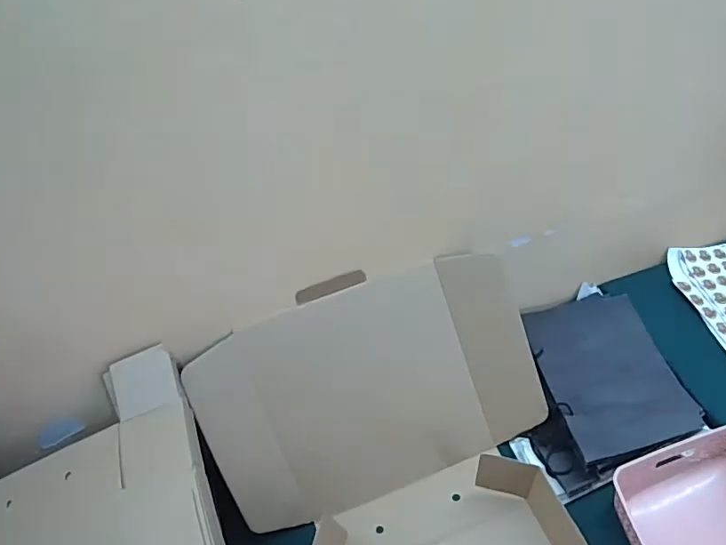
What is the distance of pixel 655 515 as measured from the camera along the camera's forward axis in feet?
2.032

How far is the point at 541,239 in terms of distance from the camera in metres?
0.809

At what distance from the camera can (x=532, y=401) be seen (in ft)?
2.453

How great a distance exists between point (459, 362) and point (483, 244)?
0.573 feet

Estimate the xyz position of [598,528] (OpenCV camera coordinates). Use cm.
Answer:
(31.3, 35.5, 64.0)

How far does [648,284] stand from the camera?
91.4 cm

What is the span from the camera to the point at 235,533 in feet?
2.382

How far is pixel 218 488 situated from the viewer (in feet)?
2.408

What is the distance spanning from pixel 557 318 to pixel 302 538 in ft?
1.801

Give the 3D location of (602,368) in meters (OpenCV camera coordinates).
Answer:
(0.366, 0.146, 0.770)

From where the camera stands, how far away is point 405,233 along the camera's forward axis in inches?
30.83

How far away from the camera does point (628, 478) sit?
0.654 metres

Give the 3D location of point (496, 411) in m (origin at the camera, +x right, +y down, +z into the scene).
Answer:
(0.193, 0.204, 0.763)

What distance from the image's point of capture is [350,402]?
0.760 m
